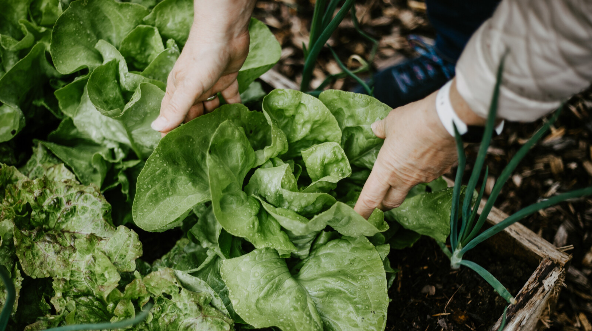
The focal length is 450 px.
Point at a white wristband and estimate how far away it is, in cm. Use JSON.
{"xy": [451, 114], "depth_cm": 41.1}
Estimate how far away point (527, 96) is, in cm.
37.2
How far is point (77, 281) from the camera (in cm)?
50.8
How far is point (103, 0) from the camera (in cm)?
59.5
